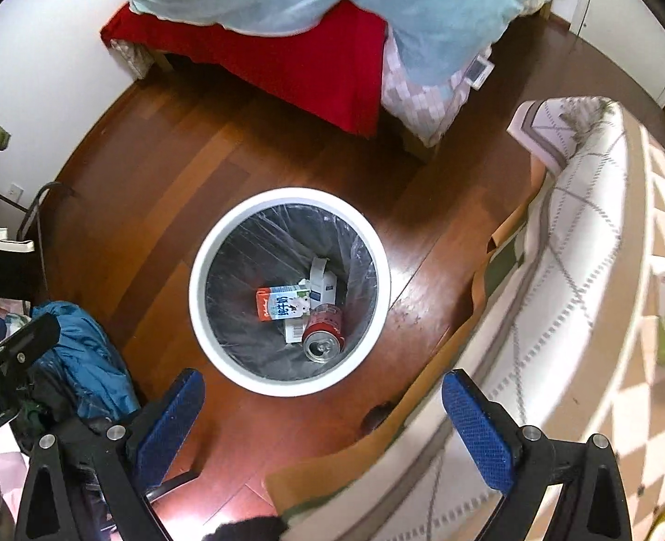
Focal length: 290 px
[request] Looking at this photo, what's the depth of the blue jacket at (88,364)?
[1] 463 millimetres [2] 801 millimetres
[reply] 1
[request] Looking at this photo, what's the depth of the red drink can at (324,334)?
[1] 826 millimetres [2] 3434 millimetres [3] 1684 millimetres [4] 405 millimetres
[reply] 4
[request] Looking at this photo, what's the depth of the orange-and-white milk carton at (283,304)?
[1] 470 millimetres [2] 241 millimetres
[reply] 1
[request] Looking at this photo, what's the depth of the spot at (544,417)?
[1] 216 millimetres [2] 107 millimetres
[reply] 2
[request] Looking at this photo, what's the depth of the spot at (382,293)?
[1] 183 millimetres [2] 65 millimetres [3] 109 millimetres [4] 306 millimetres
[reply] 4
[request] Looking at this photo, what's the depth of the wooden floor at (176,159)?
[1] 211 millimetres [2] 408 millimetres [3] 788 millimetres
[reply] 3
